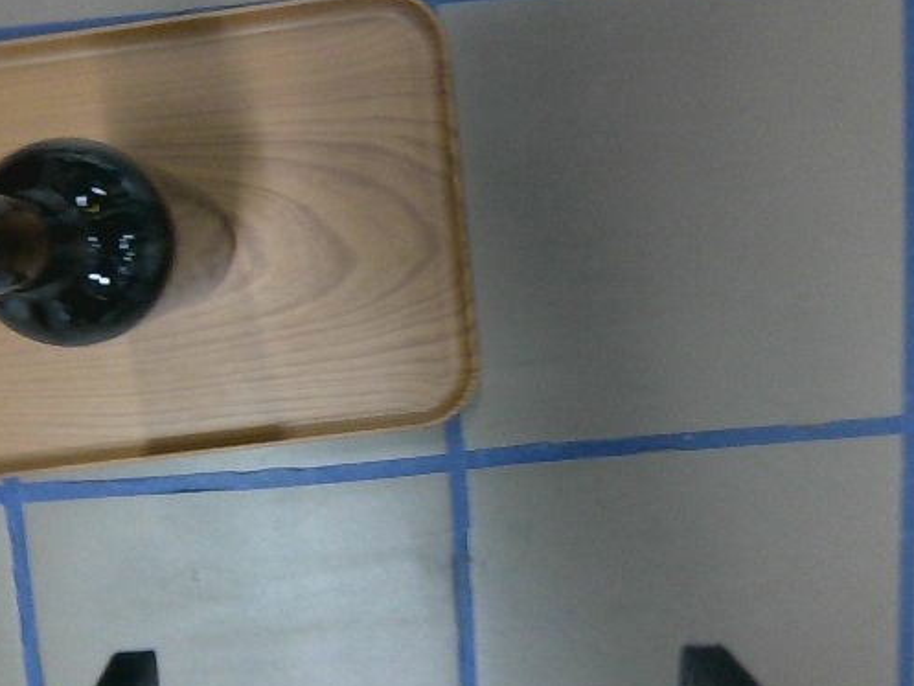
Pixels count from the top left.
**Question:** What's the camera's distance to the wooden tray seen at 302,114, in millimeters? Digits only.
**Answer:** 439

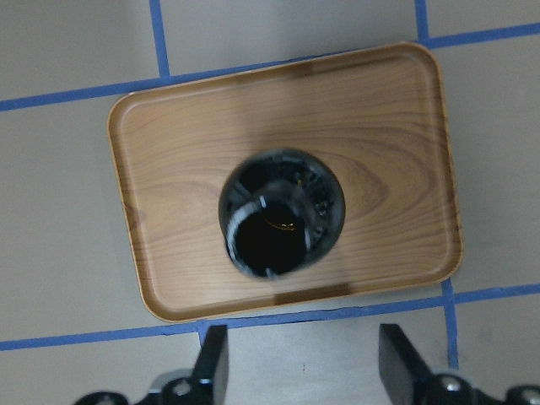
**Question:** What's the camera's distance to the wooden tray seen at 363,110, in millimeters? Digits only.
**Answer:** 364

